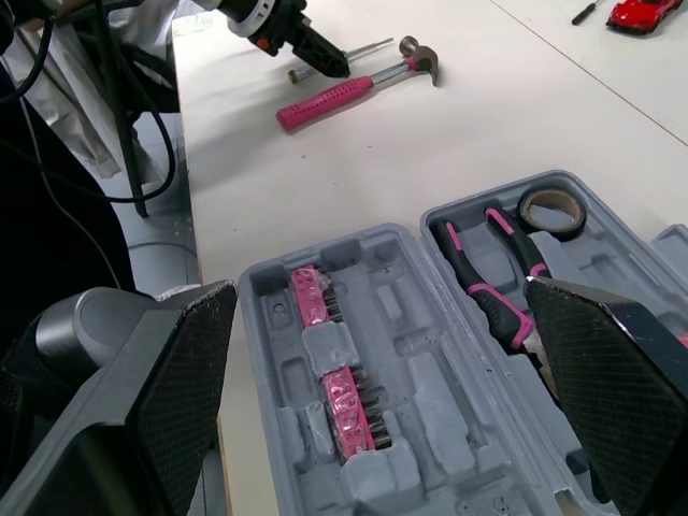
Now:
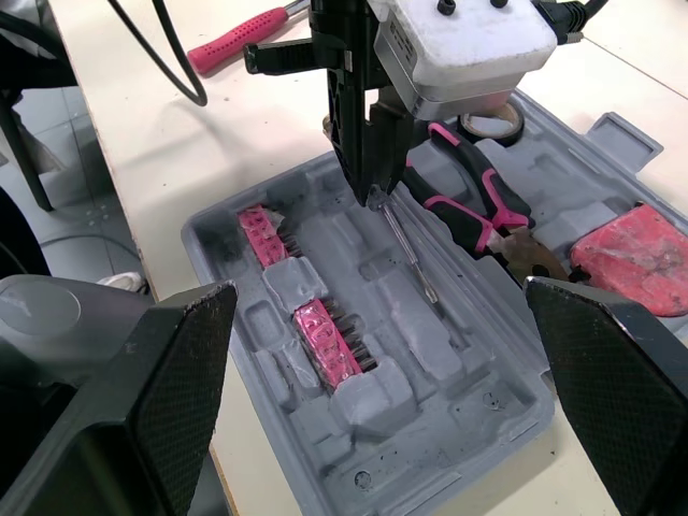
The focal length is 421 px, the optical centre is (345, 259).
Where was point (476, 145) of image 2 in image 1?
[530, 236]
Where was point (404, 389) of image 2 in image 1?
[413, 475]
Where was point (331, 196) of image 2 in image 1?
[381, 265]
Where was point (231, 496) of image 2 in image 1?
out of view
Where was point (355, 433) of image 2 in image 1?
[358, 509]
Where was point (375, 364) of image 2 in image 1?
[390, 444]
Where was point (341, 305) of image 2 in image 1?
[369, 376]
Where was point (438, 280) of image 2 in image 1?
[467, 369]
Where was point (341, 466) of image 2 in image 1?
out of view
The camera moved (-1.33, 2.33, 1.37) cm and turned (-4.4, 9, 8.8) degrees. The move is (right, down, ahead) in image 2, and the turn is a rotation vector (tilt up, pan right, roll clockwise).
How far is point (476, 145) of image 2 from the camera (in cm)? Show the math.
In image 1: (530, 236)
Lens distortion: small
With the camera's turn undone = (530, 236) rotated by (4.4, -9, -8.8) degrees = (449, 184)
Parallax in y = 184 − 145 = 39 px
Pixels from centre = 184 − 259 = -75 px
Depth = (focal length × move down − pixels from centre × move ahead) ÷ parallax = (421 × 2.33 − (-75) × 1.37) ÷ 39 = (980.93 − (-102.75)) ÷ 39 = 1083.68 ÷ 39 = 27.8 cm
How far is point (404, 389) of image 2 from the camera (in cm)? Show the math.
In image 1: (413, 475)
Lens distortion: small
With the camera's turn undone = (413, 475) rotated by (4.4, -9, -8.8) degrees = (373, 425)
Parallax in y = 425 − 389 = 36 px
Pixels from centre = 425 − 259 = 166 px
Depth = (focal length × move down − pixels from centre × move ahead) ÷ parallax = (421 × 2.33 − 166 × 1.37) ÷ 36 = (980.93 − 227.42) ÷ 36 = 753.51 ÷ 36 = 20.9 cm
